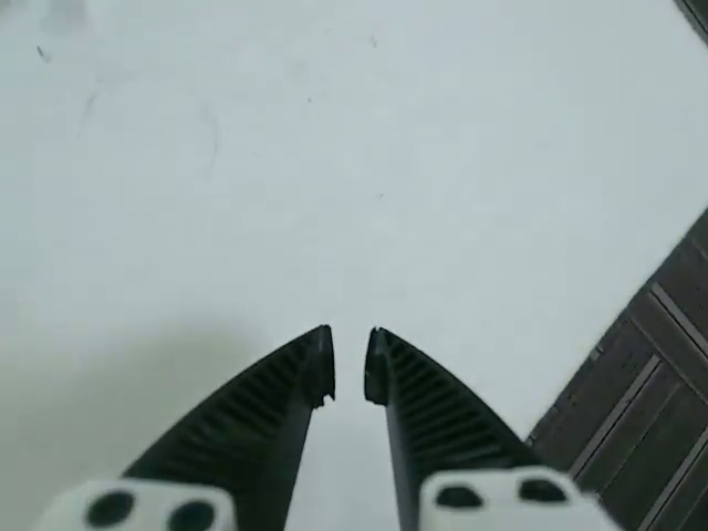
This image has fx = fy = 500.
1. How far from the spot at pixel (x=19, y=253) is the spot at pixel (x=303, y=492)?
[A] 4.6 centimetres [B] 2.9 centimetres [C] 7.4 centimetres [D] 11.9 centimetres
[D] 11.9 centimetres
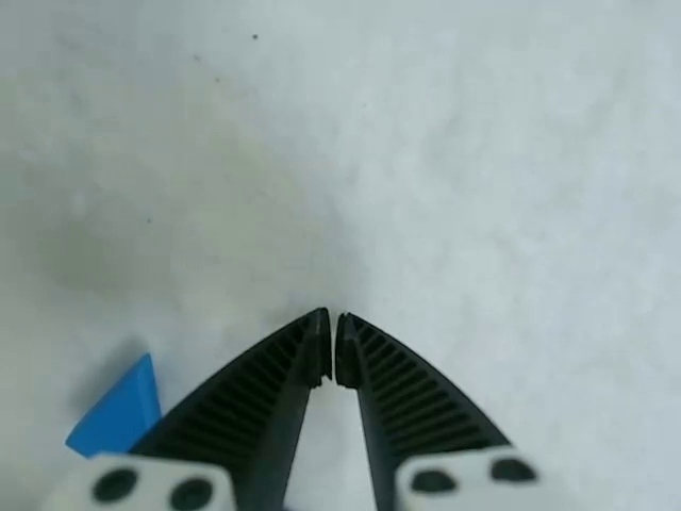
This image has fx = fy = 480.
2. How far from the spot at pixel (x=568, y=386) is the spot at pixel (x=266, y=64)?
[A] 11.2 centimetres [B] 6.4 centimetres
[A] 11.2 centimetres
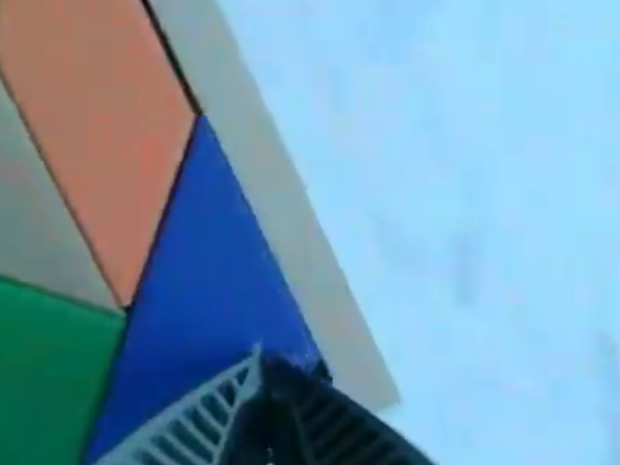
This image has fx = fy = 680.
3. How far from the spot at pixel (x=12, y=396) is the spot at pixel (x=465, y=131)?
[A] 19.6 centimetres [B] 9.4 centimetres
[B] 9.4 centimetres
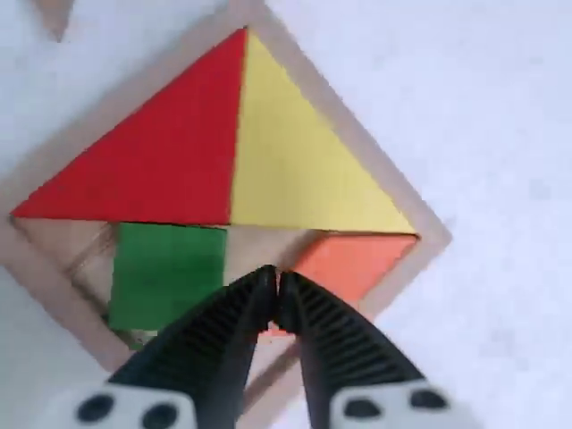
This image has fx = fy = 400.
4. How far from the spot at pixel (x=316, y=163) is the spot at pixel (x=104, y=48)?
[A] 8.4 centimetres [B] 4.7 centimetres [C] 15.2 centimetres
[A] 8.4 centimetres
